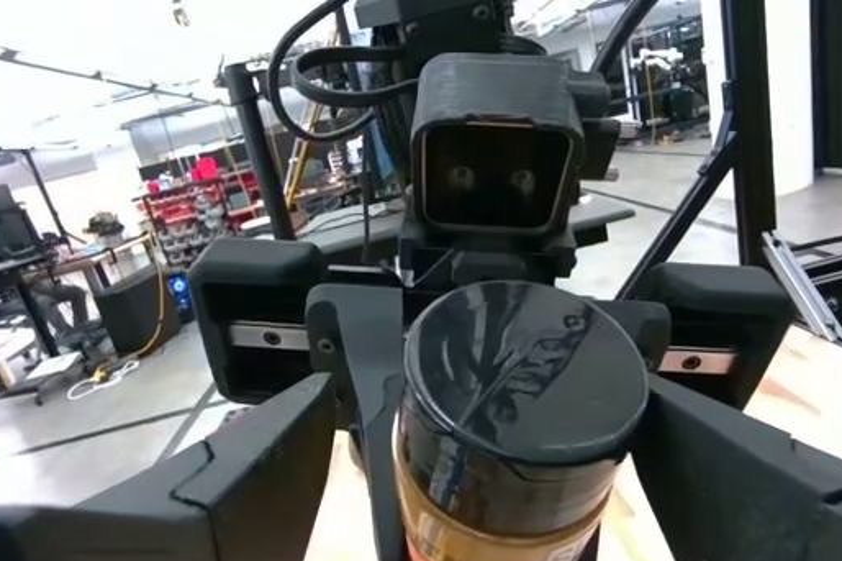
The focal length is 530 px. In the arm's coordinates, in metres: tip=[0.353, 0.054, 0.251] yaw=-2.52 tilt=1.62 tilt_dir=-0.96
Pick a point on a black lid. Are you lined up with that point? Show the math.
Black lid: at (518, 386)
Where the gripper would land if it went straight down: (481, 393)
Gap right in the picture ≈ 0.007 m
Gap up in the picture ≈ -0.018 m
Picture right, in the arm's axes = (cos(yaw), sin(yaw)) = (cos(-2.52), sin(-2.52)) = (-0.813, -0.582)
Picture up, in the arm's axes = (-sin(yaw), cos(yaw)) = (0.582, -0.813)
Move = gap right × picture right + gap up × picture up = 0.007 × (-0.813, -0.582) + (-0.018) × (0.582, -0.813) = (-0.016, 0.011) m
Target = tip + move = (0.353, 0.054) + (-0.016, 0.011) = (0.337, 0.065) m
Distance to move = √((-0.016)² + 0.011²) = 0.019 m
Lined up (within 0.02 m)? 0.019 < 0.02, so yes
